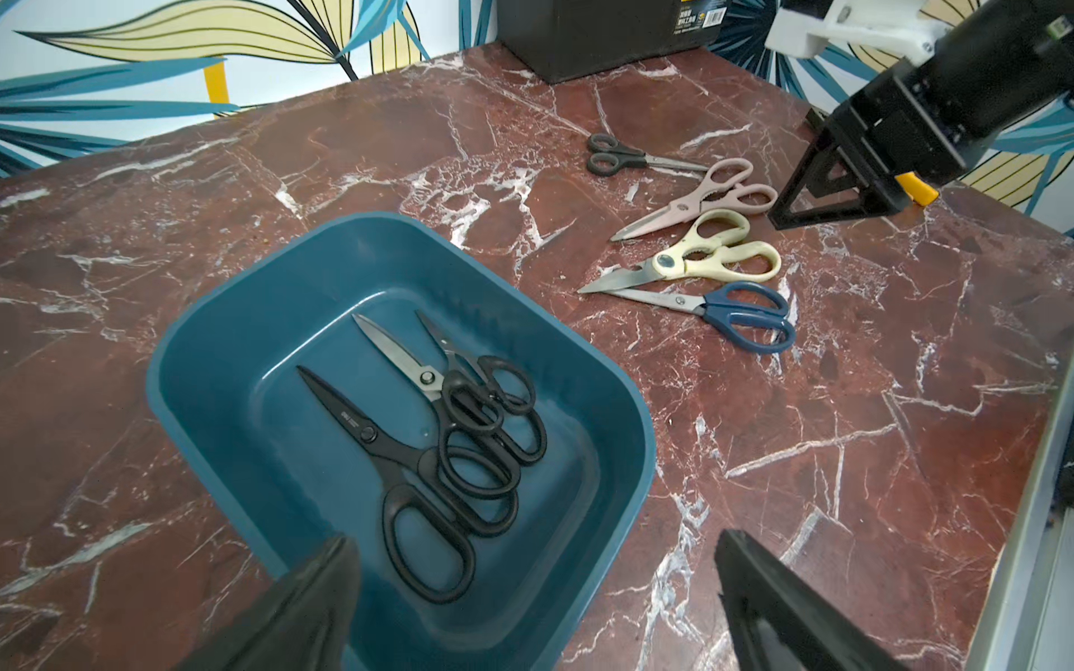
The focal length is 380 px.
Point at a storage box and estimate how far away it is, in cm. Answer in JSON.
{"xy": [245, 325], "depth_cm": 23.0}
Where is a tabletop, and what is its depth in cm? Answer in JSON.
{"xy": [814, 466], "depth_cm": 25.5}
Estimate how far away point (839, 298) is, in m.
0.339
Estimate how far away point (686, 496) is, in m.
0.238
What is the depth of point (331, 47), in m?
0.461
